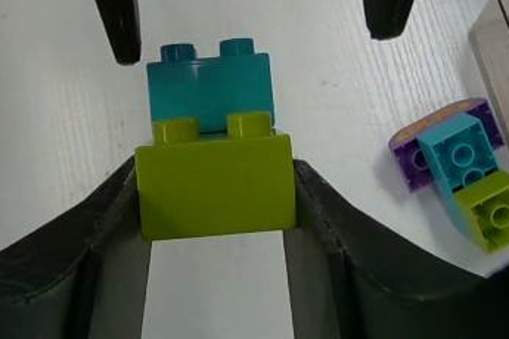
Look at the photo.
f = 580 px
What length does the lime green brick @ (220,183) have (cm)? close to 3.2 centimetres
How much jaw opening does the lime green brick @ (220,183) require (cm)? Somewhere near 1.9 centimetres.
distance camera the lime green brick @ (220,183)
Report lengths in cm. I'd estimate 11.6 centimetres.
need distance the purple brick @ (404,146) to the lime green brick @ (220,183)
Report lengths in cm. About 24.9 centimetres apart.
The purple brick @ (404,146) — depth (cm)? The depth is 34.0 centimetres.
